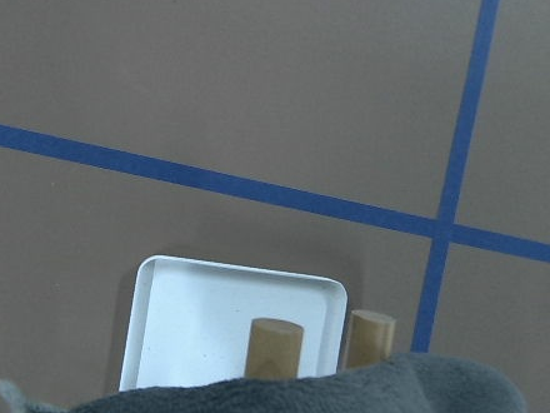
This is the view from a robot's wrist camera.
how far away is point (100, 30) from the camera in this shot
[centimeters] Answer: 27 cm, roughly.
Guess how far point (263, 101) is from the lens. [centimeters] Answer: Roughly 29 cm.
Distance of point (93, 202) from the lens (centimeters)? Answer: It's about 27 cm away.
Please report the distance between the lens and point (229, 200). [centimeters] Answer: Estimated at 29 cm.
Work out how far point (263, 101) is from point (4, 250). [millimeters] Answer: Approximately 144 mm.
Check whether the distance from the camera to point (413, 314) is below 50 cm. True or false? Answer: True
